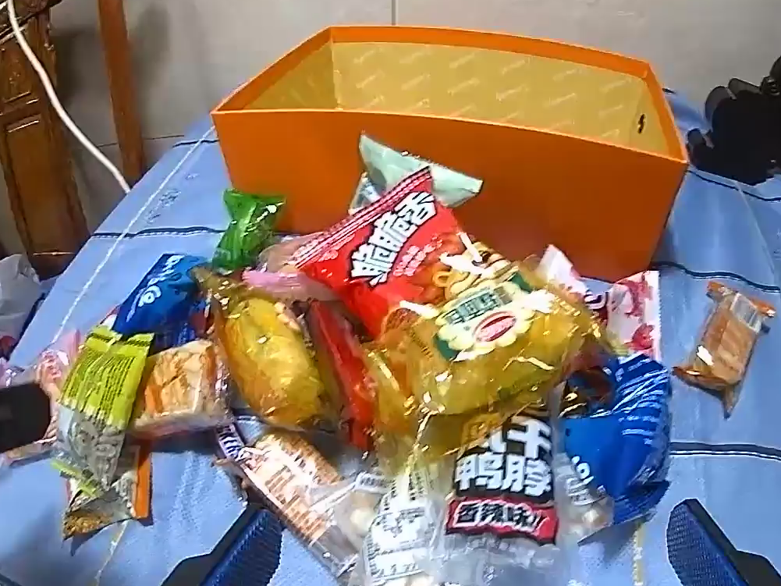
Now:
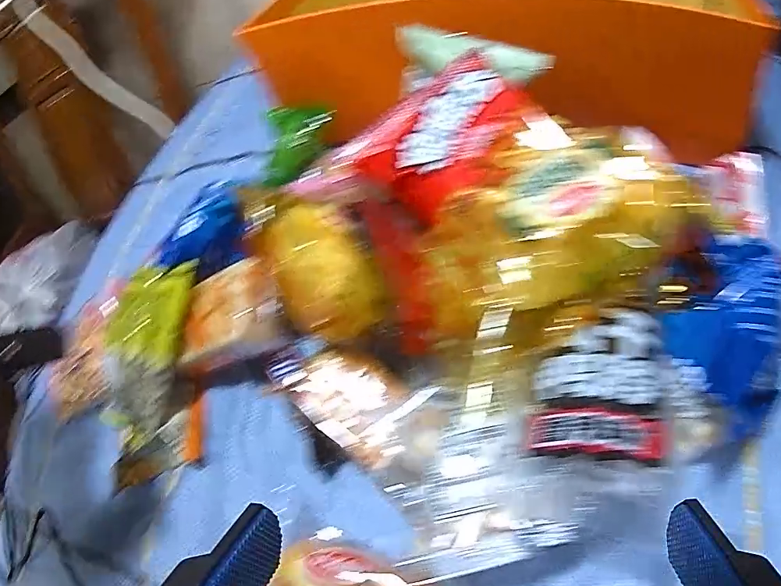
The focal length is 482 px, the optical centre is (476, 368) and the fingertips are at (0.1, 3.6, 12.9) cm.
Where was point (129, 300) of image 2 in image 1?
[90, 357]
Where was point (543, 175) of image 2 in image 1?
[473, 304]
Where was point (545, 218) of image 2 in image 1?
[472, 342]
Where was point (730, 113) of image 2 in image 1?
[643, 234]
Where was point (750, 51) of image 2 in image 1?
[664, 183]
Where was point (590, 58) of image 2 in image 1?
[522, 178]
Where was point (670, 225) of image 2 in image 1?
[573, 349]
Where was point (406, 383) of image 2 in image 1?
[337, 468]
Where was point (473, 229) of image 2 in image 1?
[413, 345]
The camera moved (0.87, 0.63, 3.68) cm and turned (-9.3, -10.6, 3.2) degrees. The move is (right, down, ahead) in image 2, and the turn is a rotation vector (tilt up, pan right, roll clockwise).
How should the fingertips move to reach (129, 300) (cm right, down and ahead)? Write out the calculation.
In image 1: (90, 357)
Lens distortion: too large to triangulate
Depth by eye ≈ 23.3 cm
Right of the camera ≈ -20.9 cm
Down from the camera ≈ -4.1 cm
Offset = (right, down, depth) - fingertips = (-20.9, -4.1, 23.3) - (0.1, 3.6, 12.9) = (-21.0, -7.7, 10.4) cm
Would closing now pinch that exact spot? no
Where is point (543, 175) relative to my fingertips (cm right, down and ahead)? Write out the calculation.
In image 1: (473, 304)
Lens distortion: too large to triangulate
Depth by eye ≈ 15.6 cm
Right of the camera ≈ 2.3 cm
Down from the camera ≈ -6.7 cm
Offset = (right, down, depth) - fingertips = (2.3, -6.7, 15.6) - (0.1, 3.6, 12.9) = (2.2, -10.3, 2.7) cm
Would closing now pinch that exact spot? no
